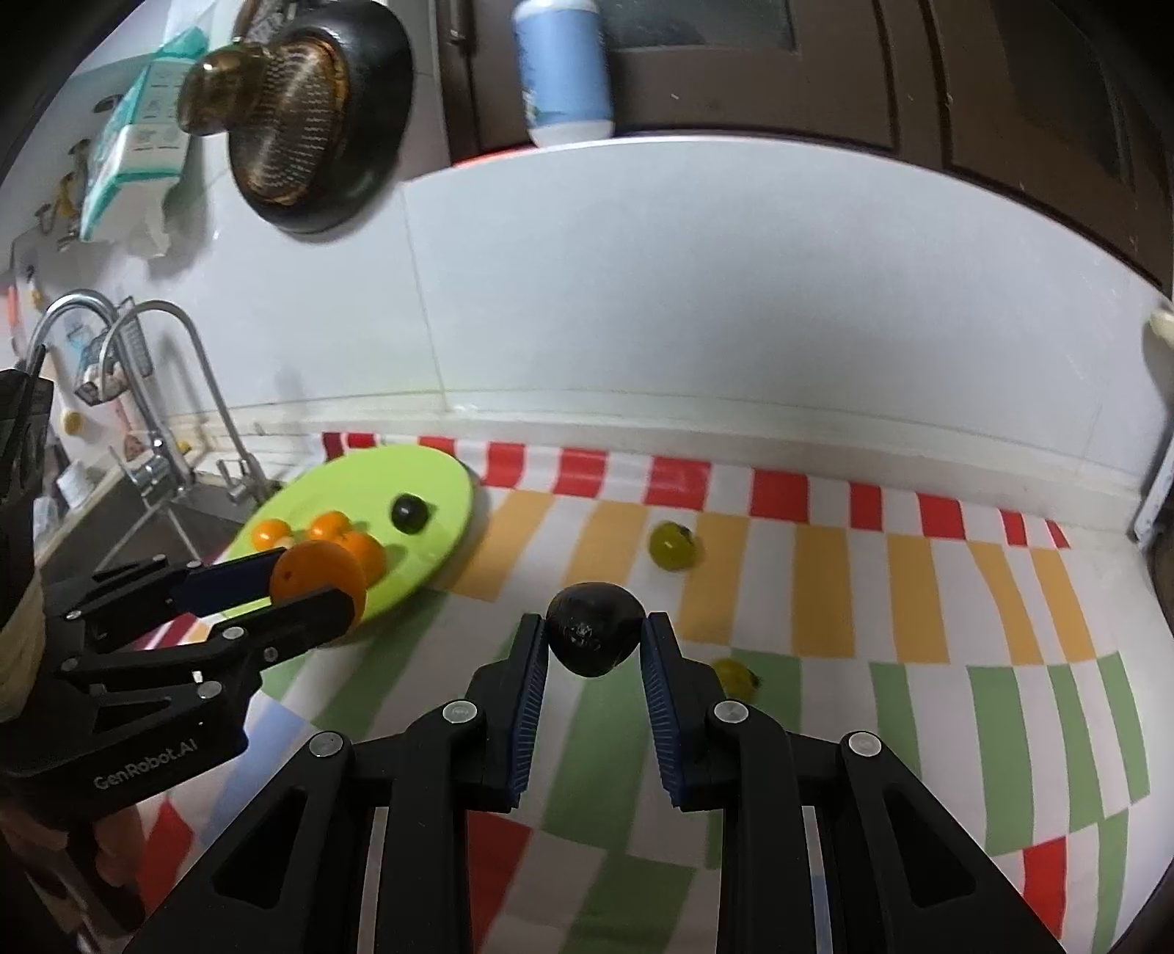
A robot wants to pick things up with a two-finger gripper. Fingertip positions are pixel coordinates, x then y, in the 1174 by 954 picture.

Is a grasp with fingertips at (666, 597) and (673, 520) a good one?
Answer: Yes

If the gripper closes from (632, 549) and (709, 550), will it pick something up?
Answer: Yes

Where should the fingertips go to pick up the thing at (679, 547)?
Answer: [[624, 558], [715, 550]]

